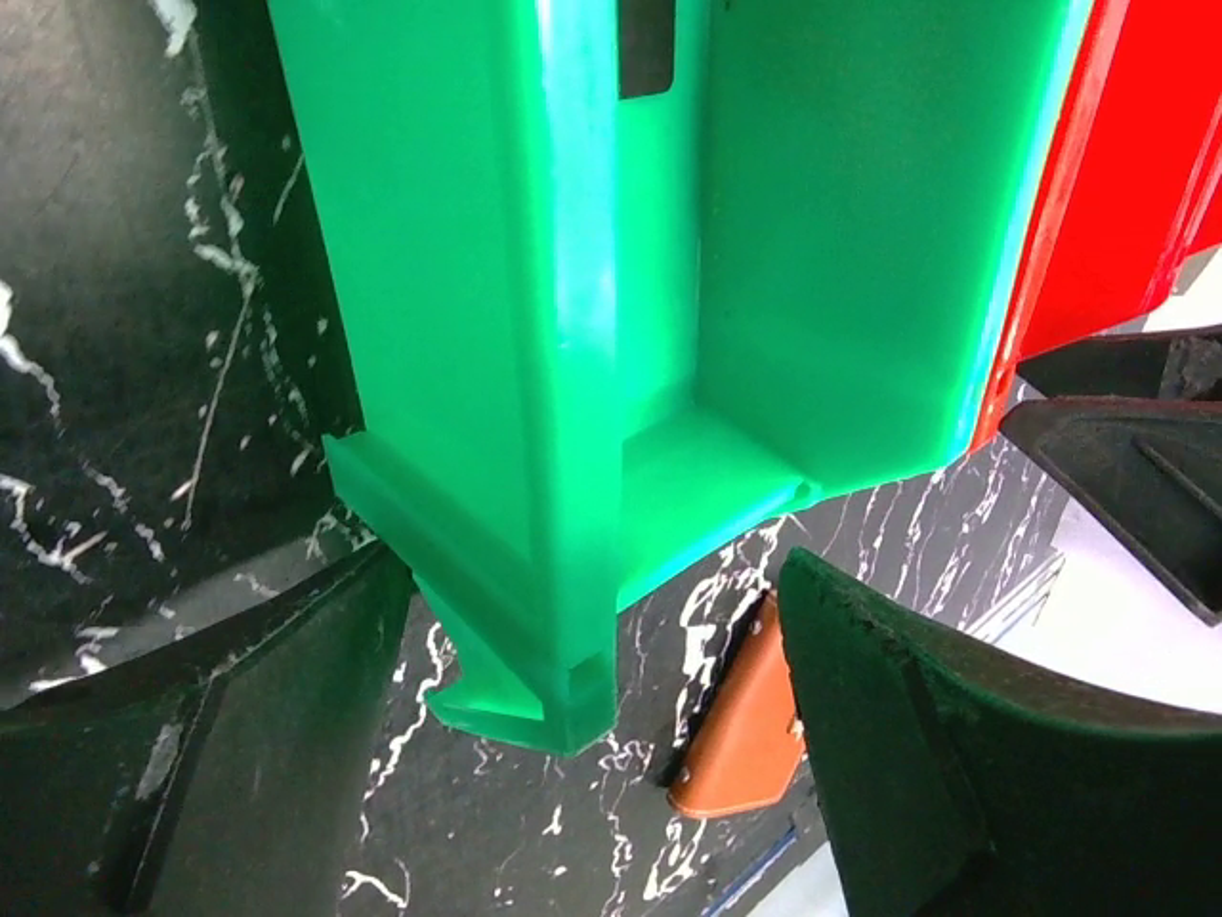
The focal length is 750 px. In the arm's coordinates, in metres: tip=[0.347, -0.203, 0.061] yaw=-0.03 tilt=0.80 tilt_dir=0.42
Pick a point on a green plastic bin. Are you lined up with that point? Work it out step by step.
Green plastic bin: pixel (655, 323)
Spot straight below the gripper: (588, 558)
Error right in the image ≈ 0.049 m
Error up in the image ≈ 0.027 m
Image right, in the arm's axes = (cos(yaw), sin(yaw)) = (cos(-0.03), sin(-0.03)) = (1.000, -0.030)
Image up, in the arm's axes = (-sin(yaw), cos(yaw)) = (0.030, 1.000)
Move = error right · image right + error up · image up = 0.049 · (1.000, -0.030) + 0.027 · (0.030, 1.000) = (0.050, 0.026) m
Target = tip + move = (0.347, -0.203) + (0.050, 0.026) = (0.397, -0.177) m
Length of the move = √(0.050² + 0.026²) = 0.056 m
Lined up (within 0.02 m)? 0.056 ≥ 0.02, so no
